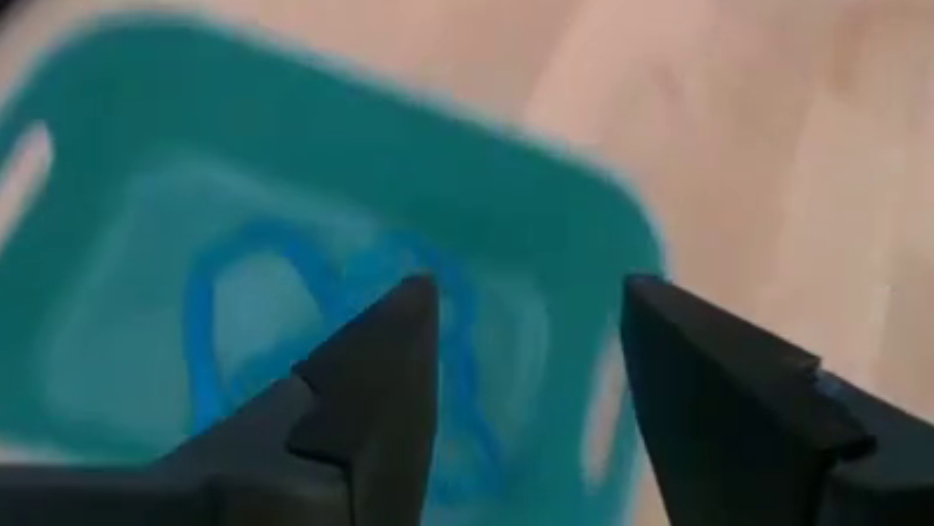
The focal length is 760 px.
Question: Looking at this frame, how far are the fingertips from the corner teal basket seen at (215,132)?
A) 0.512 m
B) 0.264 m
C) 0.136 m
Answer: C) 0.136 m

